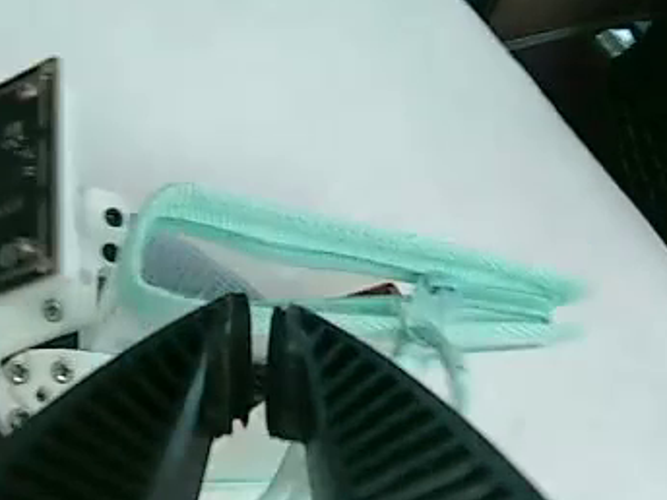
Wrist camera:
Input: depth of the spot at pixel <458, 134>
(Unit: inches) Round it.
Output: I'd say 22 inches.
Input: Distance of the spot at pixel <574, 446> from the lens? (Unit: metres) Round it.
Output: It's 0.46 metres away.
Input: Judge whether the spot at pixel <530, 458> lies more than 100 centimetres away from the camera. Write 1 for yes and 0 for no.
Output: 0
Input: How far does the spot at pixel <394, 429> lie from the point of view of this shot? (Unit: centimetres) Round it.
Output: Roughly 11 centimetres.
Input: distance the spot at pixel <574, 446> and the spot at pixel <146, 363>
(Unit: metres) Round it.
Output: ~0.38 metres
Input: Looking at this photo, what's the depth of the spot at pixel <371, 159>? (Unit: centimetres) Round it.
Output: 51 centimetres or so.
